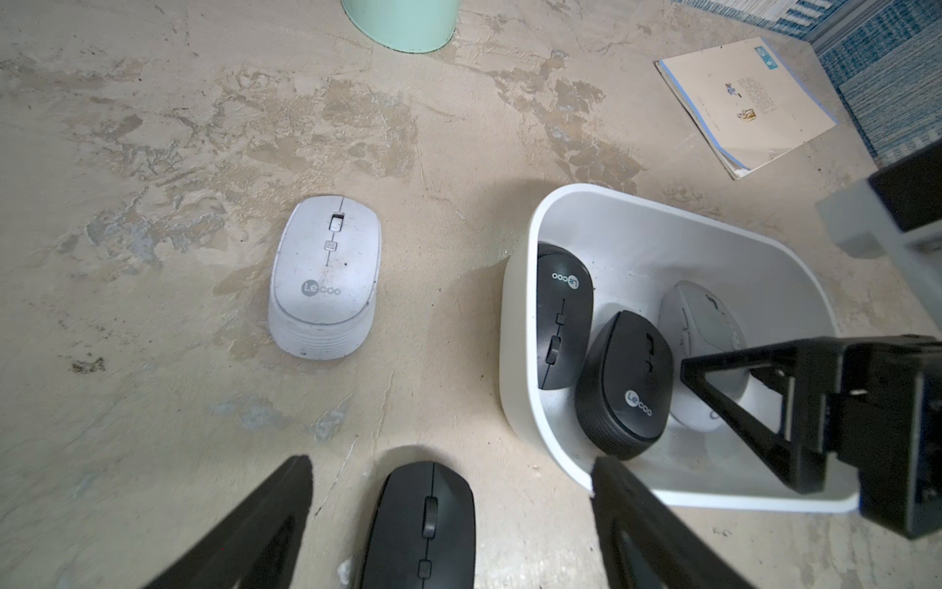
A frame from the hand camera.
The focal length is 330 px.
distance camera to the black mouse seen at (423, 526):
163 millimeters
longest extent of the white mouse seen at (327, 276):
96 millimeters
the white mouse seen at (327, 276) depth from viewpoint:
180 millimeters
